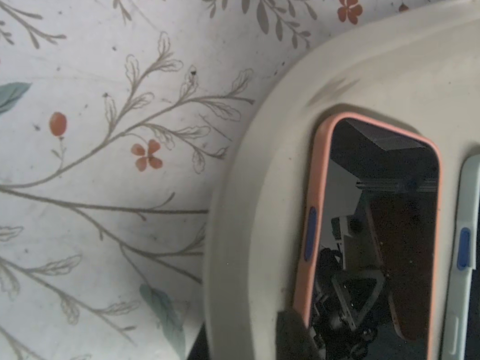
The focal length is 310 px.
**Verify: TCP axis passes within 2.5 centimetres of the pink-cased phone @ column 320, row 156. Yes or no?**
No

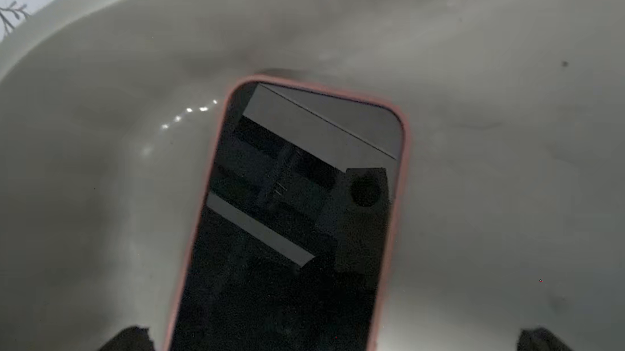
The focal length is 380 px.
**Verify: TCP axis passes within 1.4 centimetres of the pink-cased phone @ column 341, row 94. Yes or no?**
No

